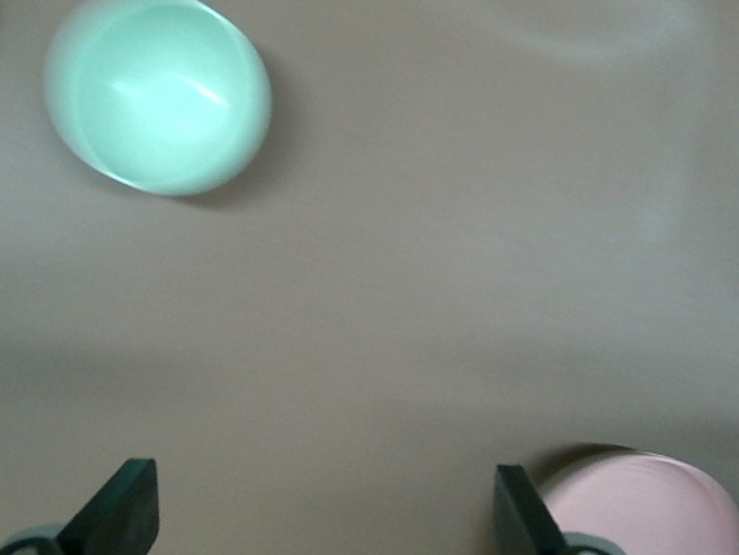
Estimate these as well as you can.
Prompt: What depth does the camera see the surface at 677,218 at, in metres? Answer in JSON.
Response: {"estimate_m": 0.489}

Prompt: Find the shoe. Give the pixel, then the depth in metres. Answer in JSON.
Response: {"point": null, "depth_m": null}

Prompt: Guess how far the pale pink plate is from the lens. Measure in metres. Answer in JSON.
Response: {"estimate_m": 0.470}

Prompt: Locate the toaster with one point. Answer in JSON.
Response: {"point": null}

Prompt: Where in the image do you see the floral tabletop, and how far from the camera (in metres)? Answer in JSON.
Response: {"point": null, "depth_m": null}

Prompt: For my depth test, please say which of the surface at 632,423 and the surface at 71,533 is the farther object. Answer in JSON.
Response: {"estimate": "surface at 632,423"}

